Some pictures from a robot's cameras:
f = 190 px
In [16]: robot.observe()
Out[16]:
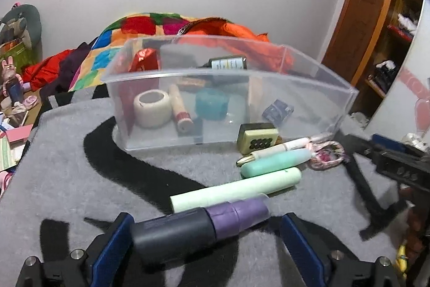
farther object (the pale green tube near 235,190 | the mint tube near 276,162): the mint tube
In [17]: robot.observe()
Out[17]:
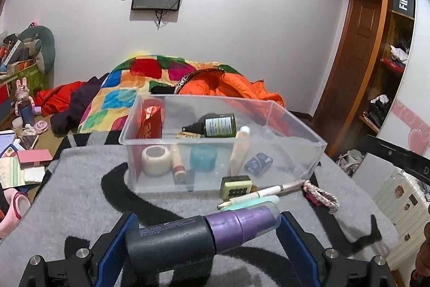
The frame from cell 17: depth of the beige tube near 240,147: 202 millimeters
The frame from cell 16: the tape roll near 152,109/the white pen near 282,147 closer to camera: the tape roll
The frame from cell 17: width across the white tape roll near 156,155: 31 millimeters
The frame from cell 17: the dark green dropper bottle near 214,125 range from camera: 307 millimeters
